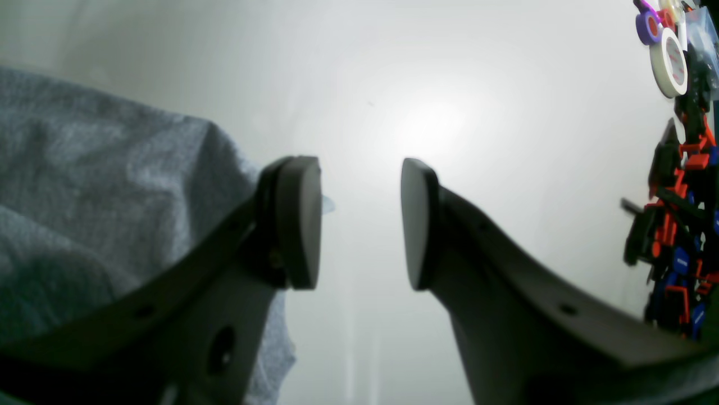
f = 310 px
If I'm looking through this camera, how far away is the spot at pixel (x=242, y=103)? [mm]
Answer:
218 millimetres
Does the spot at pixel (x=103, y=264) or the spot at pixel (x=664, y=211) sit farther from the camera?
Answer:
The spot at pixel (x=664, y=211)
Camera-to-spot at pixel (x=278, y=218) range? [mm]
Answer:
83 millimetres
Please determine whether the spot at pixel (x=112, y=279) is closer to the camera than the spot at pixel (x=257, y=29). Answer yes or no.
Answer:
Yes
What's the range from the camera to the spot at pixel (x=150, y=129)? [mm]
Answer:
168 millimetres
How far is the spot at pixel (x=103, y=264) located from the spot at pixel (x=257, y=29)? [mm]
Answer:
180 millimetres
